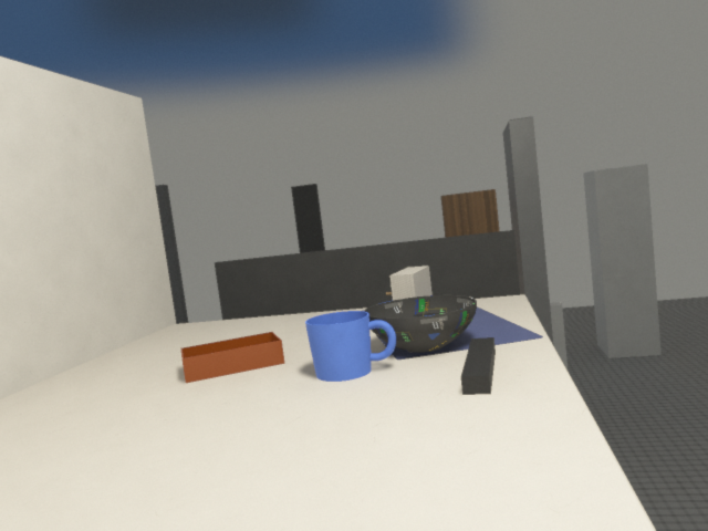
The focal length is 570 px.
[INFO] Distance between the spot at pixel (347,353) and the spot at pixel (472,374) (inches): 6.6 inches
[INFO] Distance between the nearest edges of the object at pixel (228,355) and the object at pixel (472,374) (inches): 10.7 inches
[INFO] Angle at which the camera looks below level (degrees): 6 degrees
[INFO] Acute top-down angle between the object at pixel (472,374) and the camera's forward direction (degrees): 16 degrees
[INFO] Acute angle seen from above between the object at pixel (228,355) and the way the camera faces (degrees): 72 degrees
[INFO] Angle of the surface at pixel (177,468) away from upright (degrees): 90 degrees
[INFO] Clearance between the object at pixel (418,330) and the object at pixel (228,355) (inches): 4.9 inches
